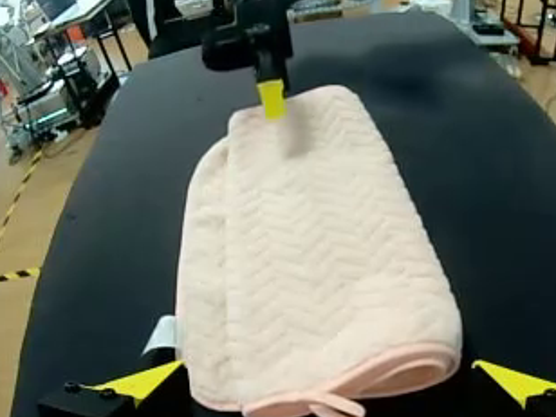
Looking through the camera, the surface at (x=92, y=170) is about 20.4 in away.
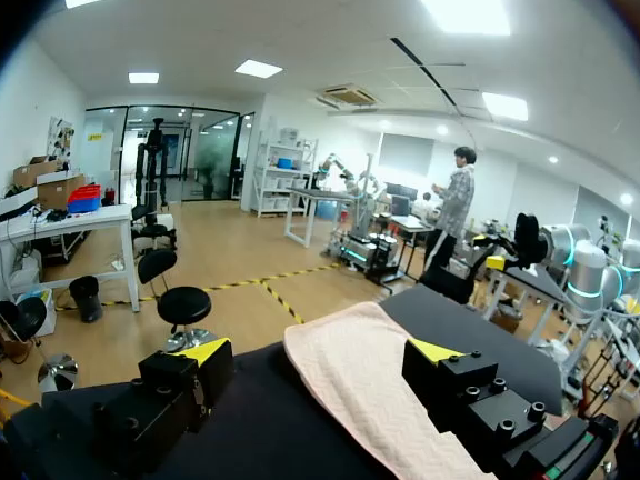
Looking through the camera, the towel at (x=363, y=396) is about 13.1 in away.
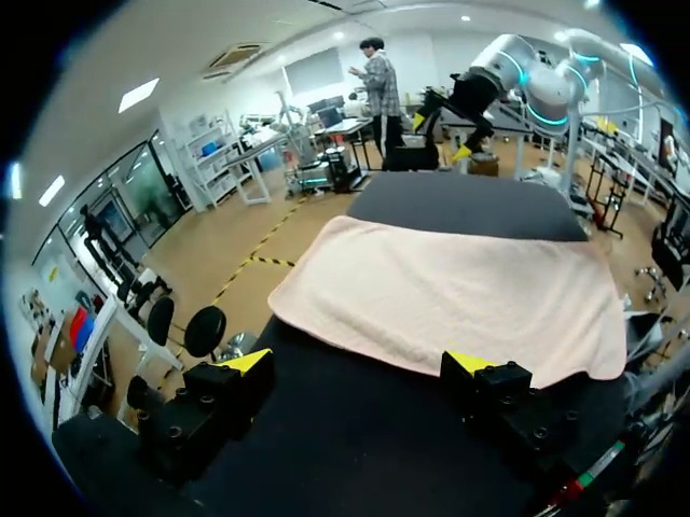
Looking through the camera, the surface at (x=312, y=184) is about 93.3 in away.
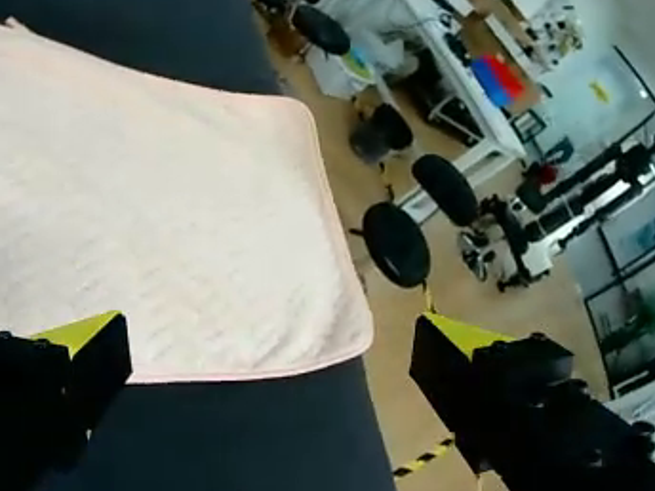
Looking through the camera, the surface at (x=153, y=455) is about 9.4 in away.
